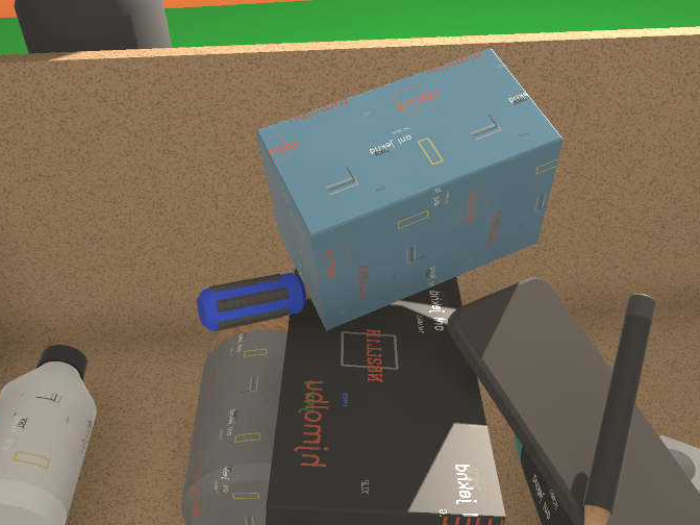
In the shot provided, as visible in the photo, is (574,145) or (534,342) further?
(574,145)

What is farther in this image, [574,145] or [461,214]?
[574,145]

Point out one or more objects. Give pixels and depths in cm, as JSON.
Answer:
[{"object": "screwdriver", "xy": [251, 301], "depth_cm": 36.4}, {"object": "marker", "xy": [619, 410], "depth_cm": 32.4}, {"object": "box", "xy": [381, 422], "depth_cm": 32.6}]

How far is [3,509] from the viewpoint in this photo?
42.2 centimetres

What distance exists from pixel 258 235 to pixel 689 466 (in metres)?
0.306

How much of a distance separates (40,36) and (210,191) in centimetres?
13.4

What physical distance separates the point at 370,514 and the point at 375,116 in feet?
0.539

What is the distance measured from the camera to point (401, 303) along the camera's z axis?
1.318ft

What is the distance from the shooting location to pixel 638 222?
0.542m

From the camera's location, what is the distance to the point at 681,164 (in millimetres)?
513

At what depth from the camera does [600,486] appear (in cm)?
31.2

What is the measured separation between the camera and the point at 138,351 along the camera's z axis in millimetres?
583

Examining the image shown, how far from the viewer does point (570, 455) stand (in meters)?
0.331

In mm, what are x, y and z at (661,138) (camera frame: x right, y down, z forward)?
(199, -80, 501)

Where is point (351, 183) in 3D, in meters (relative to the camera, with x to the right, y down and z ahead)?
(0.001, -0.032, 0.324)

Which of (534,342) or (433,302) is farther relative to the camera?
(433,302)

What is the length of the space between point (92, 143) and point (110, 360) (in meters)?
0.166

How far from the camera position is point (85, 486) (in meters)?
0.493
